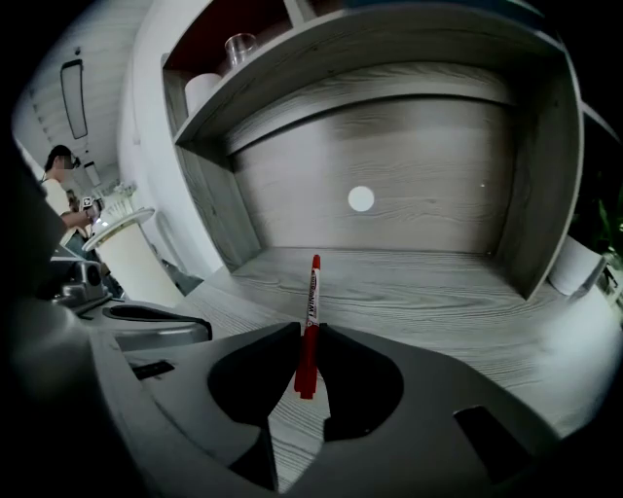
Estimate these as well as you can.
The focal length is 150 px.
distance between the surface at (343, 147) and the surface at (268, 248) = 32.5 cm
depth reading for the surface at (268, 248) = 42.6 cm
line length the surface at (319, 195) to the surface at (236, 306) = 27.0 cm
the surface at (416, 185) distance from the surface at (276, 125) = 27.3 cm
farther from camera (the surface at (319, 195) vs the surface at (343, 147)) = the surface at (319, 195)
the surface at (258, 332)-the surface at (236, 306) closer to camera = the surface at (258, 332)
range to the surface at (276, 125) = 22.6 cm
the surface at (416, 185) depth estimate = 20.9 cm
